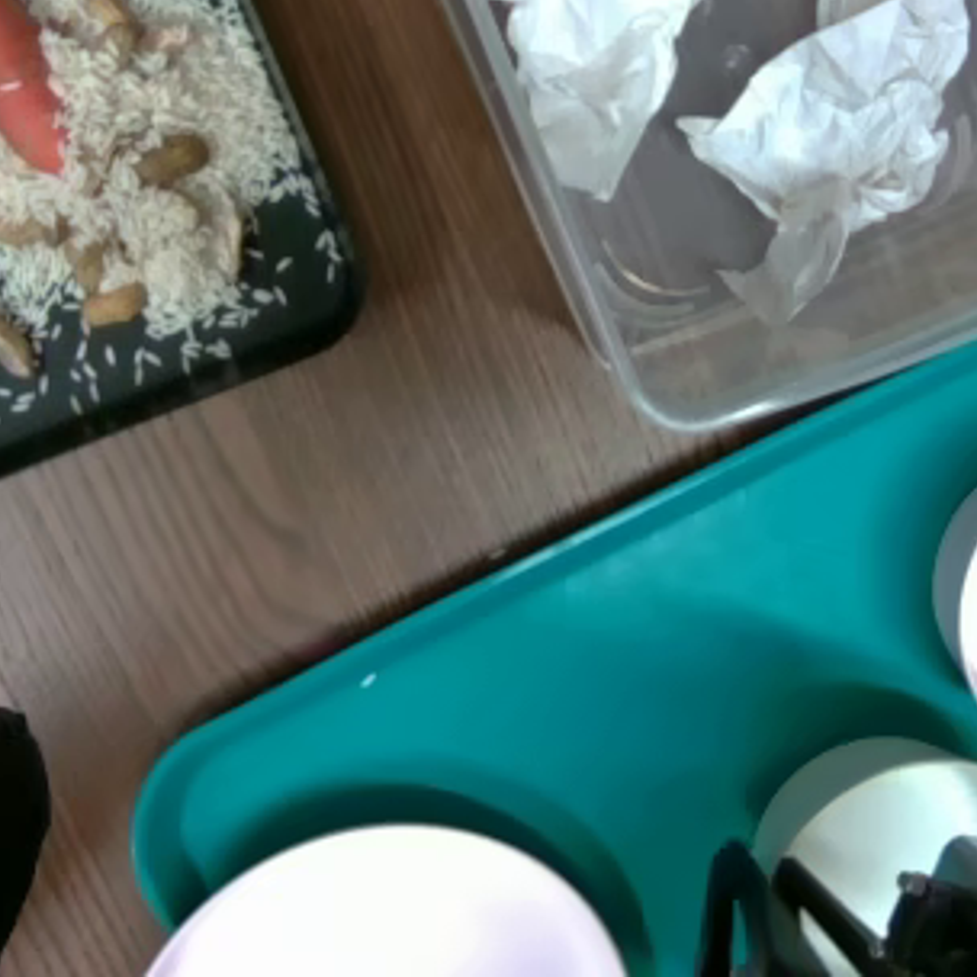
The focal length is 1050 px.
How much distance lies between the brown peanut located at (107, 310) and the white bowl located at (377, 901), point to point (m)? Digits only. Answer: 0.238
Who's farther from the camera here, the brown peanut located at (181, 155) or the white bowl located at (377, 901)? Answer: white bowl
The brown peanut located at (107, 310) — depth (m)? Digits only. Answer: 0.352
